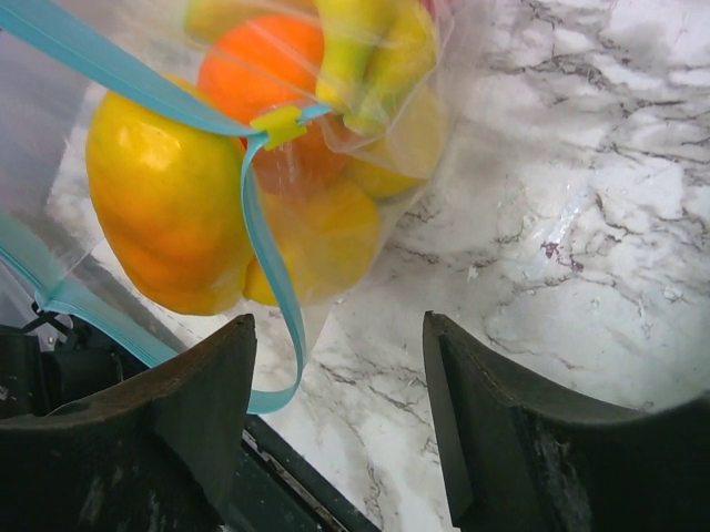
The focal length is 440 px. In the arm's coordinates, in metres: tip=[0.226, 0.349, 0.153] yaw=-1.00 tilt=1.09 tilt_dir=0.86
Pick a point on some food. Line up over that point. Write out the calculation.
Food: pixel (163, 176)
Where the gripper would land: (456, 328)
Offset right in the image: about -0.030 m
Offset up in the image: about 0.043 m
Image right, in the arm's axes = (cos(yaw), sin(yaw)) = (cos(-1.00), sin(-1.00)) = (0.540, -0.841)
Image up, in the arm's axes = (-sin(yaw), cos(yaw)) = (0.841, 0.540)
Move = offset right * image right + offset up * image up = -0.030 * (0.540, -0.841) + 0.043 * (0.841, 0.540) = (0.020, 0.048) m
New position = tip + move = (0.226, 0.349) + (0.020, 0.048) = (0.246, 0.397) m
Length of the move = sqrt(0.020^2 + 0.048^2) = 0.052 m
Lined up already (within 0.02 m)? 0.052 >= 0.02, so no
